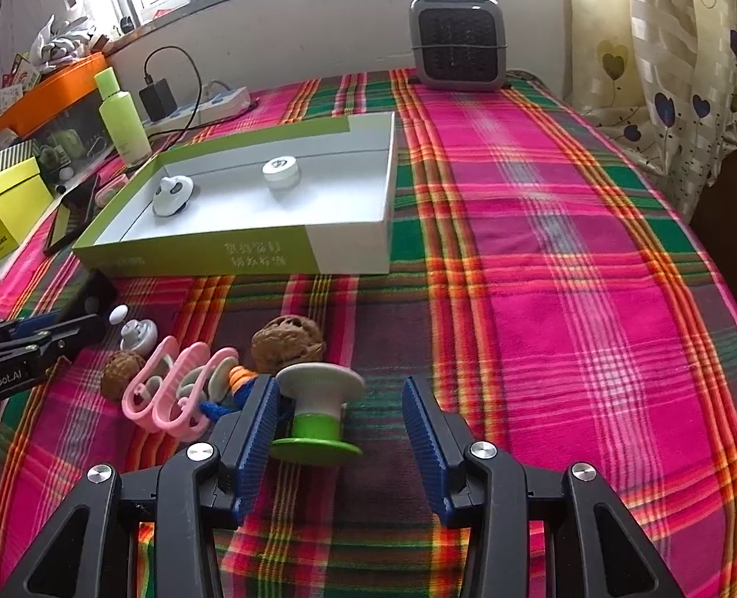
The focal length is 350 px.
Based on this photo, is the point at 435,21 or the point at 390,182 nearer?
the point at 390,182

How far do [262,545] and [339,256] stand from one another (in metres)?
0.140

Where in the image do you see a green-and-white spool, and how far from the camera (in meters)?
(318,403), 0.113 meters

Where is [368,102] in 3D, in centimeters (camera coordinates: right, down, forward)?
(0.5, -23.8, 37.8)

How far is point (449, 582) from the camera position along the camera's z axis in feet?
0.293

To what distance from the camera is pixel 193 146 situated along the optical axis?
0.282 metres

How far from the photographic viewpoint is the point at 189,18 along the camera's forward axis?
0.444 meters

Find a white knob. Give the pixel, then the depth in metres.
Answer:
(135, 332), 0.159 metres

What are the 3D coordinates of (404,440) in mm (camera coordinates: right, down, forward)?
(15, 55, 129)

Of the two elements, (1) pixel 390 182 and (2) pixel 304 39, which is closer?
(1) pixel 390 182

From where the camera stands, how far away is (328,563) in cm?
9.9

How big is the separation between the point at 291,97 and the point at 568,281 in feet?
1.503

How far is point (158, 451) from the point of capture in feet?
0.430

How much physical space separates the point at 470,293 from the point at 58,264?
1.270 feet

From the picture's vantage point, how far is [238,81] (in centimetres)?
55.9

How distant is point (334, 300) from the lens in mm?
179

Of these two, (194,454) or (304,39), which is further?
(304,39)

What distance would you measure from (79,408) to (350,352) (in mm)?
168

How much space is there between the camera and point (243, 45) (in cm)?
50.4
